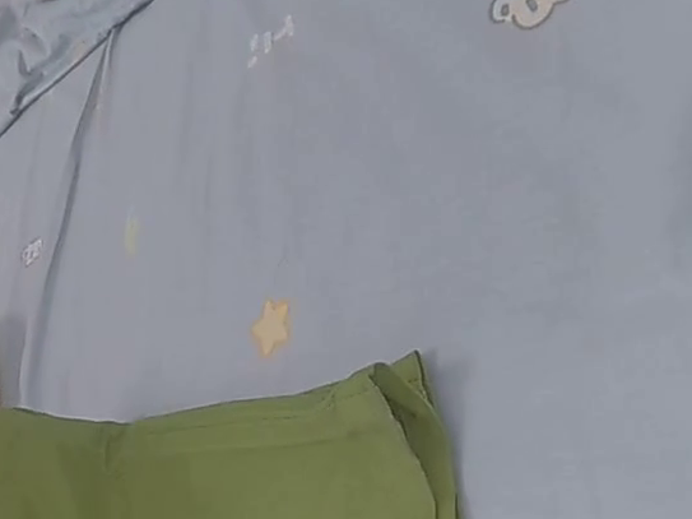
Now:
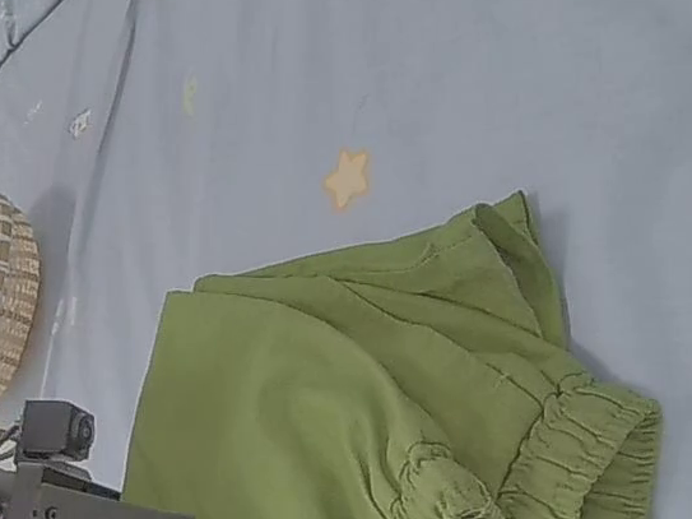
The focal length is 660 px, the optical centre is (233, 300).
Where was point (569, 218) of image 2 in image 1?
[464, 374]
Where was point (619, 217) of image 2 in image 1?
[509, 373]
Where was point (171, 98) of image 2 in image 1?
[114, 236]
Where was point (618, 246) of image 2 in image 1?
[509, 401]
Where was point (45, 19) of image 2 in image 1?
out of view
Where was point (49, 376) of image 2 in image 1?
hidden
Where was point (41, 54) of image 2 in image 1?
out of view
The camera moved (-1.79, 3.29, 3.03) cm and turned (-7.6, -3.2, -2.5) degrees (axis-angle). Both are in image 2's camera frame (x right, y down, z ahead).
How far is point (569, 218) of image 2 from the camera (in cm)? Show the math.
Same point in image 1: (464, 374)
Lens distortion: too large to triangulate
Estimated depth ~ 24.9 cm
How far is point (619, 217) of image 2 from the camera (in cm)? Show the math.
Same point in image 1: (509, 373)
Lens distortion: too large to triangulate
Estimated depth ~ 23.1 cm
